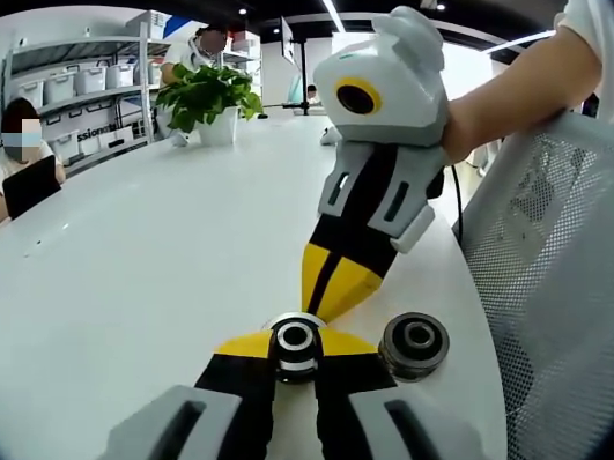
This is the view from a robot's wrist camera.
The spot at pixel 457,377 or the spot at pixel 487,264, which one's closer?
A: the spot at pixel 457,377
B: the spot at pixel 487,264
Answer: A
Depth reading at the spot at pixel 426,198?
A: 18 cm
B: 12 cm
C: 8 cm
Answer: B
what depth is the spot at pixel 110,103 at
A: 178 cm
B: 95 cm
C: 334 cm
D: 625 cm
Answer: A
